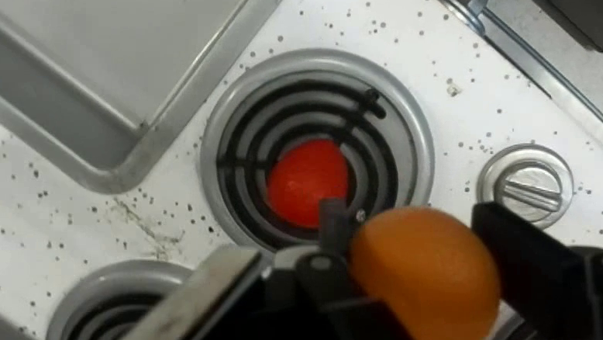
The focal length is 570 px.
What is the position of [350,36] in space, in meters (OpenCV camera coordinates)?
(0.028, -0.075, 0.321)

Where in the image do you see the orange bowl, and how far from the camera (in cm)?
[427,286], 12.9 cm

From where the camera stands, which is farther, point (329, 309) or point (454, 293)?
point (454, 293)

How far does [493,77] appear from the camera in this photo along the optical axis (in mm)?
321

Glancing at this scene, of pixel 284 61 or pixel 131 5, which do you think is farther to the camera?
pixel 131 5

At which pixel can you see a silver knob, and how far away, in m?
(528, 185), 0.330 m

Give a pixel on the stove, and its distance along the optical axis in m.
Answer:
(454, 138), 0.334 m

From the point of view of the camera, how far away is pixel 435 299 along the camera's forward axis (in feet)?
0.420

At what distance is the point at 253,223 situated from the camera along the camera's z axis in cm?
34.8

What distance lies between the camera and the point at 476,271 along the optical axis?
135mm

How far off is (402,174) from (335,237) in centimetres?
20.6

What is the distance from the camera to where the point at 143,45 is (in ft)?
1.260

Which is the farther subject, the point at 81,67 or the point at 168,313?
the point at 81,67

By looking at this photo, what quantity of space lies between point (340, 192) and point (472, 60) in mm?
106

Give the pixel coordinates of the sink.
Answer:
(166, 6)

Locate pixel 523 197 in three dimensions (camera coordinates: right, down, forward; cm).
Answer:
(13.1, 1.6, 33.0)

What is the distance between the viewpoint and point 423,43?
1.045 ft

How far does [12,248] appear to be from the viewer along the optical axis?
369 mm

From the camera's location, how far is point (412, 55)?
0.321m

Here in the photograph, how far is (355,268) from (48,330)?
313 mm

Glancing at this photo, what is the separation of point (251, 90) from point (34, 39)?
0.557 ft
